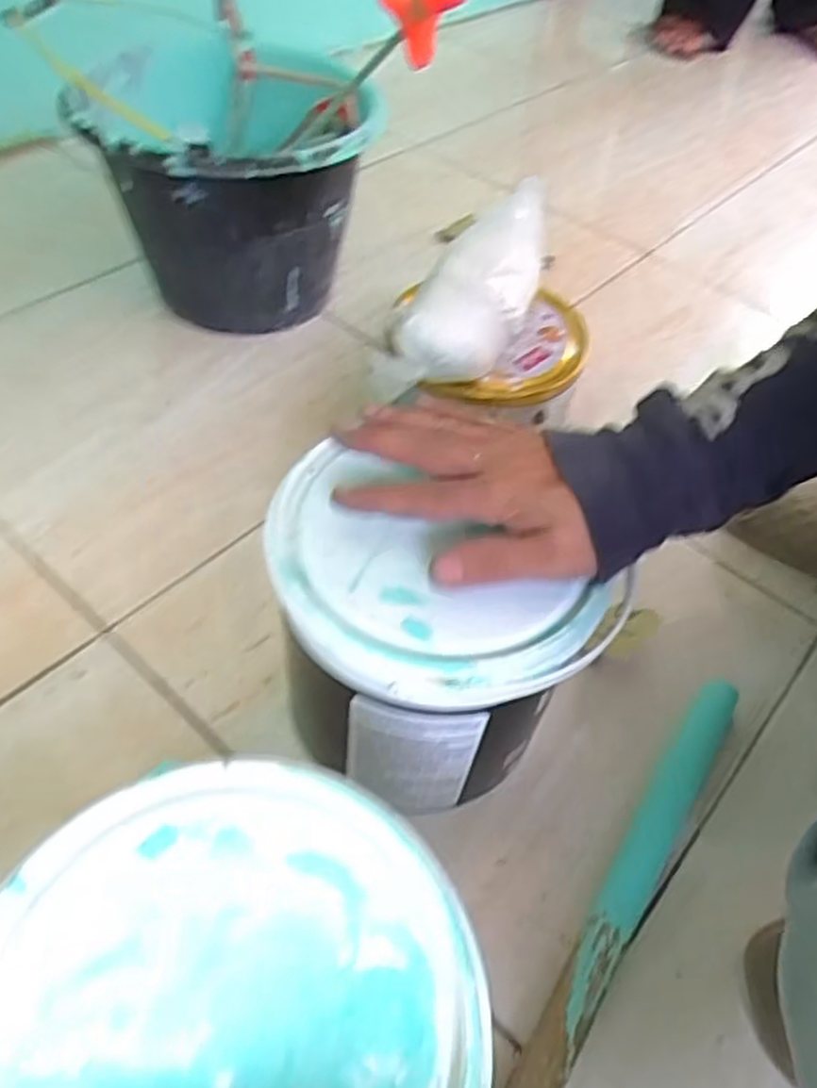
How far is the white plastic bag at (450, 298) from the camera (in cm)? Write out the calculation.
Edges: (543, 192), (379, 388)
Real size ≈ 22.0 cm
Size in pixels = √((543 − 379)² + (388 − 192)²) = 256 px
Focal length ≈ 750 px
Distance = focal length × real size ÷ size in pixels = 750 × 22.0 ÷ 256 = 64.5 cm
